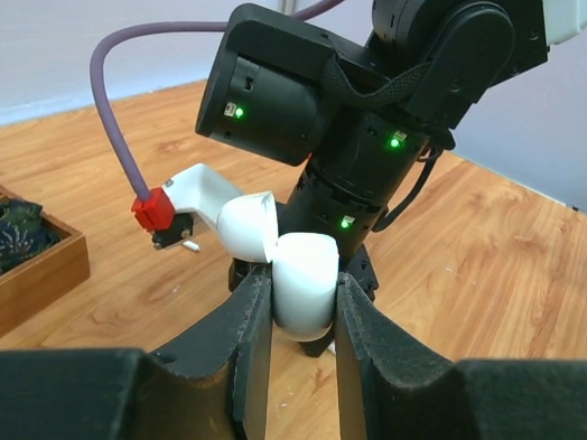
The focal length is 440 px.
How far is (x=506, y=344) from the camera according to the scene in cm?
40.4

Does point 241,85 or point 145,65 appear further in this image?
point 145,65

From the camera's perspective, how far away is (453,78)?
196mm

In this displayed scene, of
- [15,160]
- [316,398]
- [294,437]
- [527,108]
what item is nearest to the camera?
[294,437]

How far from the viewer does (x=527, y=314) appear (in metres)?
0.442

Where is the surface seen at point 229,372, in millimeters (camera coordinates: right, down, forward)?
(-11, 25, 72)

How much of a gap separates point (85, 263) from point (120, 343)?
0.080m

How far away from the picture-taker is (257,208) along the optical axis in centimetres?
13.0

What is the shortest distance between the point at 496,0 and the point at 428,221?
1.259 feet

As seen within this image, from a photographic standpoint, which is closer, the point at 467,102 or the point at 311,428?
the point at 467,102

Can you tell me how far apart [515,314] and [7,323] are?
455 mm

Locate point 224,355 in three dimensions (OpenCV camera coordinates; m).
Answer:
(-0.012, 0.024, 0.077)

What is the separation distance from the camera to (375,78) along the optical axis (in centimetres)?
21.3

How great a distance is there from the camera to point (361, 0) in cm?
81.5

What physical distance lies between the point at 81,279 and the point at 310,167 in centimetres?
23.7

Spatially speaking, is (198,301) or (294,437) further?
(198,301)

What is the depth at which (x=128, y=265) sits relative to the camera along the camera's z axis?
1.327 feet

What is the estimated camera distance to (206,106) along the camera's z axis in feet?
0.694

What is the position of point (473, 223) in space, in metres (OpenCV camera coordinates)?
(0.235, 0.004, 0.564)

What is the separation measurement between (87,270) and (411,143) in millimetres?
293

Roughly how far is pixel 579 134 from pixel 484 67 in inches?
24.44

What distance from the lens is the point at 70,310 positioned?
1.166ft

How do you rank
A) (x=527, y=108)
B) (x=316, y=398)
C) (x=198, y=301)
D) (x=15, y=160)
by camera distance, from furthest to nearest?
(x=527, y=108)
(x=15, y=160)
(x=198, y=301)
(x=316, y=398)
